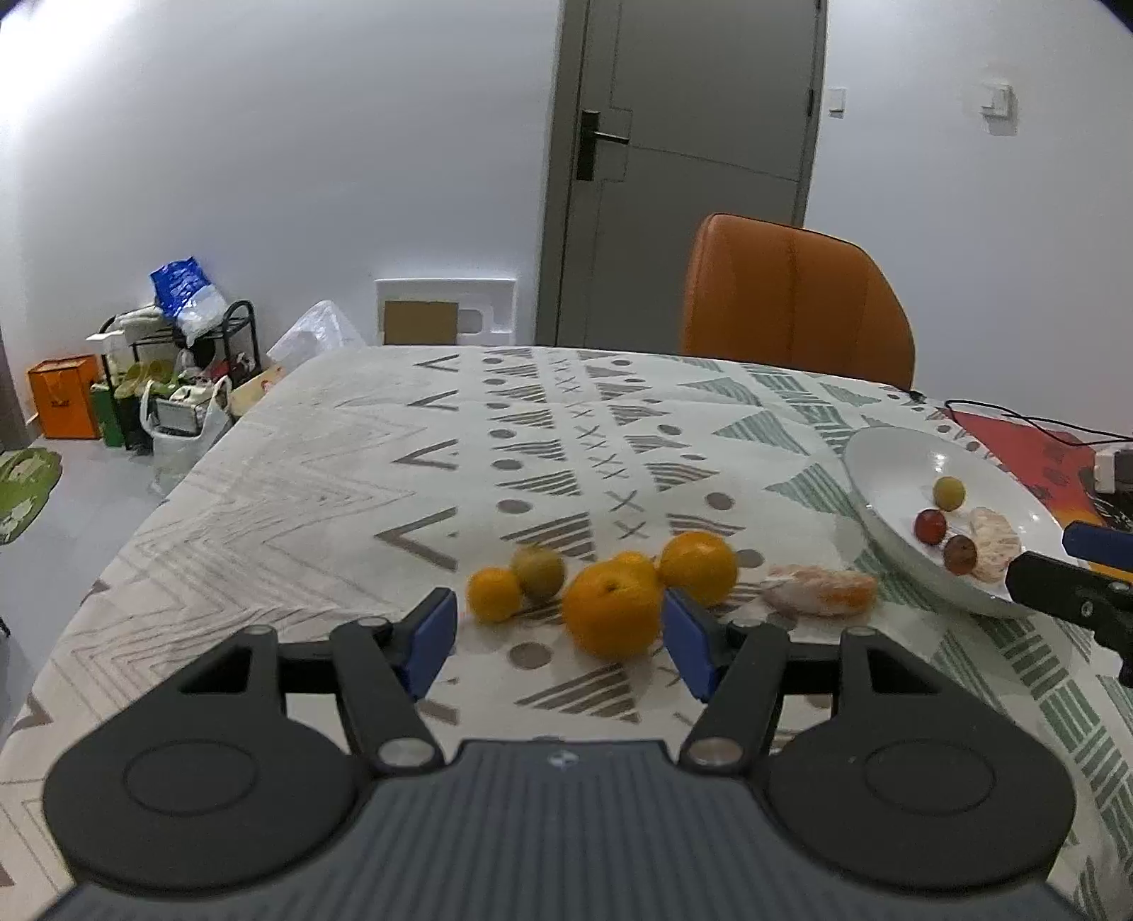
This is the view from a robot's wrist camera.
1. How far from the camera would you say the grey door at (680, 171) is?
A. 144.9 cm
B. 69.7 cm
A.
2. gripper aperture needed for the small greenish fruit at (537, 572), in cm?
2.3 cm
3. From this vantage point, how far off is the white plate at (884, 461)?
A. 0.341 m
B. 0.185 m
A.
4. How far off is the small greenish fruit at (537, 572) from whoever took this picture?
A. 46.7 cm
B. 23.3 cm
B.
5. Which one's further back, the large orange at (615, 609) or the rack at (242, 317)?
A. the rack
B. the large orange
A.
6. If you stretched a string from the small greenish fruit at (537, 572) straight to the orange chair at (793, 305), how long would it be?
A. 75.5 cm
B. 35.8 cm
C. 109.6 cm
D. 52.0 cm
A.
